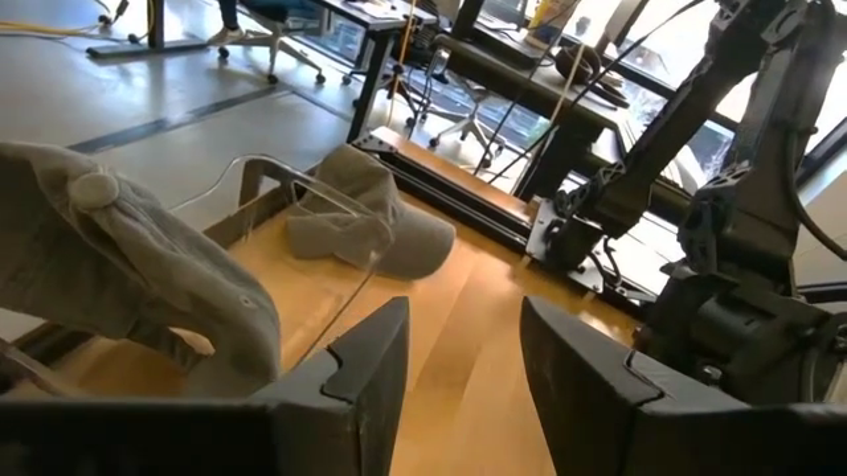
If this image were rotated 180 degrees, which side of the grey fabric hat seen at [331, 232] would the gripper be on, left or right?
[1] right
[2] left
2
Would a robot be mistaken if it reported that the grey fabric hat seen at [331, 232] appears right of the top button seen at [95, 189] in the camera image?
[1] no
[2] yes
1
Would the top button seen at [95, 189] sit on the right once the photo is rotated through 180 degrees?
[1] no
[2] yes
2
